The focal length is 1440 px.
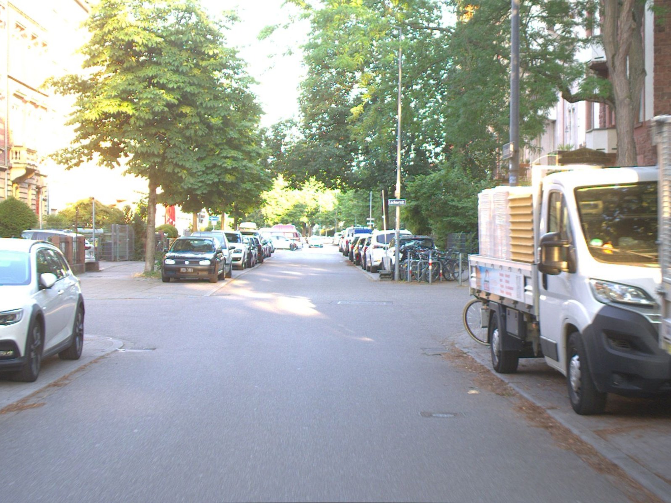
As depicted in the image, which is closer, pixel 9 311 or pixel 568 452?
pixel 568 452

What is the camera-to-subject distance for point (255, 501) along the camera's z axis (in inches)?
323

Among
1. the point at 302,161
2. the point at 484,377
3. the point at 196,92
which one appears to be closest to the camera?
the point at 484,377

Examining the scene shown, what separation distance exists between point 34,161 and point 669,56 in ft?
112

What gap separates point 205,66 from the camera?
46.2 m

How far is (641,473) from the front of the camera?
941 centimetres

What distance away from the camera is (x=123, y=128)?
45.6m

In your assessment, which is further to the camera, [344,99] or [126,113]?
[344,99]

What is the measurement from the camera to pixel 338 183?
7269 centimetres

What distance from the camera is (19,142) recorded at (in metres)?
69.9

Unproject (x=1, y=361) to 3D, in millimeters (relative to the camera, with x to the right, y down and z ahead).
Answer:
(-3357, 1094, 14400)

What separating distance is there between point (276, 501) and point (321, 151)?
64.1m

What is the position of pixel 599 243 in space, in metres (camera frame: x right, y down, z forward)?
(2.26, -0.07, 12.36)

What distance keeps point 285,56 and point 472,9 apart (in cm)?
976

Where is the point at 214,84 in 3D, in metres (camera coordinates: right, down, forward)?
(-3.97, -5.45, 47.14)

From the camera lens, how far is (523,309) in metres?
15.2

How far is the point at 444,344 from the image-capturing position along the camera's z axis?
69.0 ft

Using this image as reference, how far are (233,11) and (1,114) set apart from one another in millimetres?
21245

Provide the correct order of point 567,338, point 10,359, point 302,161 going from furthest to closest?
point 302,161, point 10,359, point 567,338

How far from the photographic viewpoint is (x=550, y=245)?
13.8 metres

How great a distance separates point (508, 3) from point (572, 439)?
36.5 metres

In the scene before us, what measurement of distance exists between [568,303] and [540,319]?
1852 mm

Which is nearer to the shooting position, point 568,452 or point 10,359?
point 568,452
